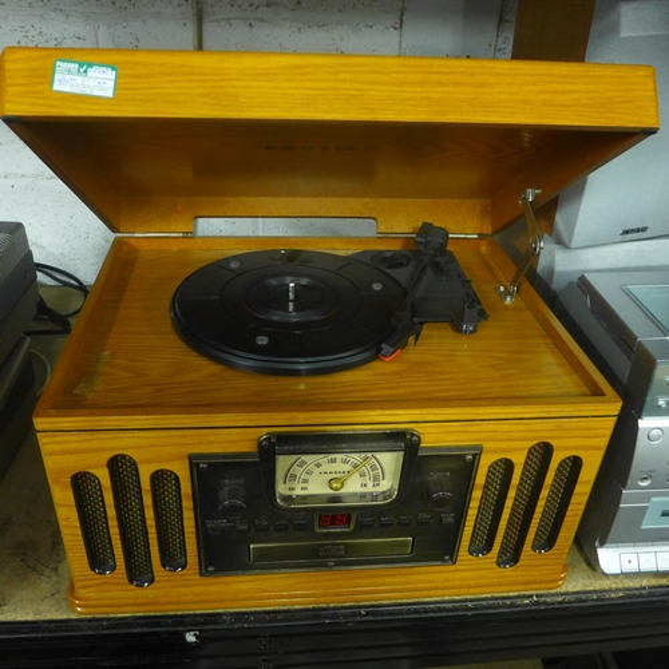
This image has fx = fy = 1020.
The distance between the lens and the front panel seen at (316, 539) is 76.7 cm.
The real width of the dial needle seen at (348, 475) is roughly 0.3 cm.
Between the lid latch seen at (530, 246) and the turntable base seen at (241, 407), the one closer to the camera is the turntable base.
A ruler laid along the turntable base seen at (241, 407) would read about 43.1 cm.
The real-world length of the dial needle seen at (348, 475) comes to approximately 3.8 cm.
